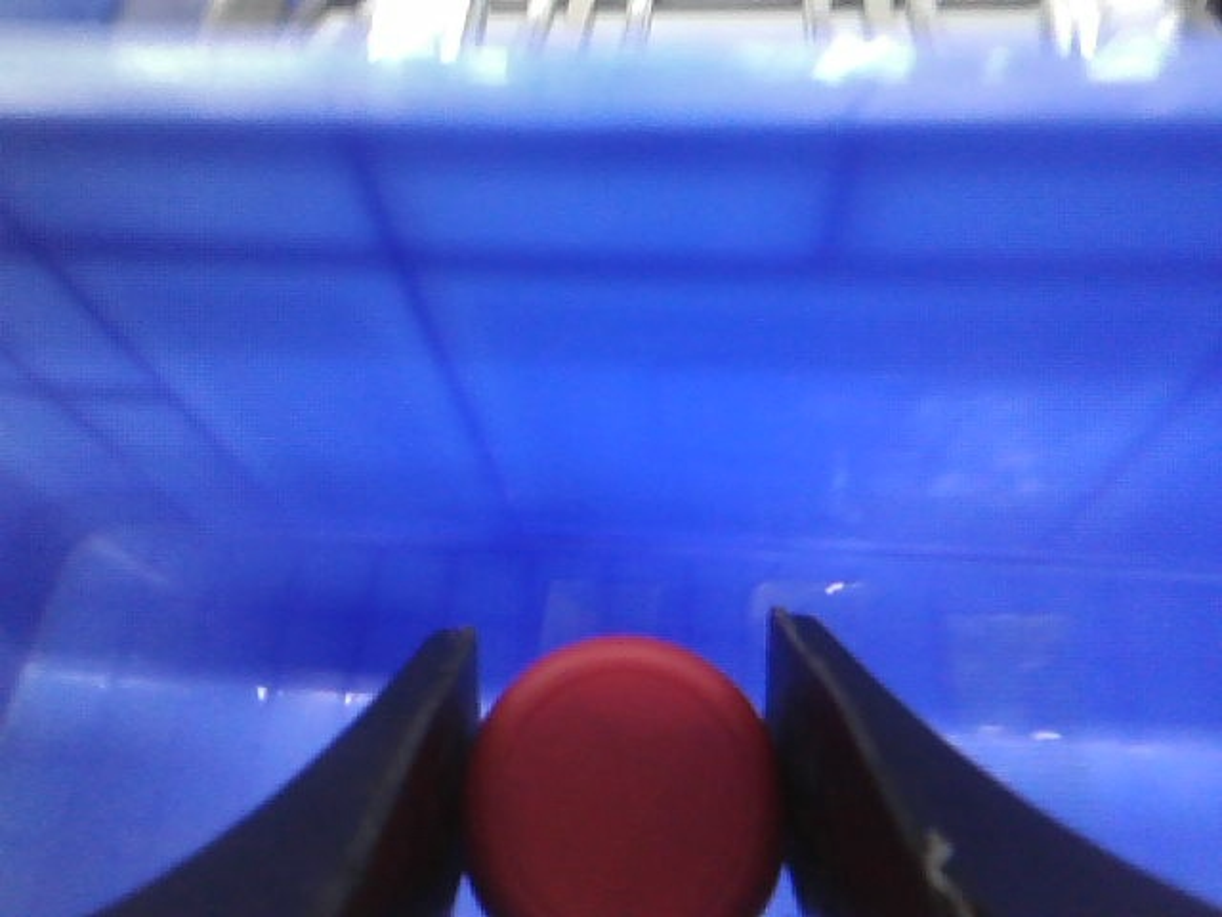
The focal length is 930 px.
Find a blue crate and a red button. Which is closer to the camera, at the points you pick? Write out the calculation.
Blue crate: pixel (548, 352), depth ≈ 16.1 cm
Red button: pixel (625, 793), depth ≈ 9.8 cm
Compare the depths: 9.8 < 16.1
Closer to the camera: red button
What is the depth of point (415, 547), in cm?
24.6
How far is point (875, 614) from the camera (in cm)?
23.4
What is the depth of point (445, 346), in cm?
16.2
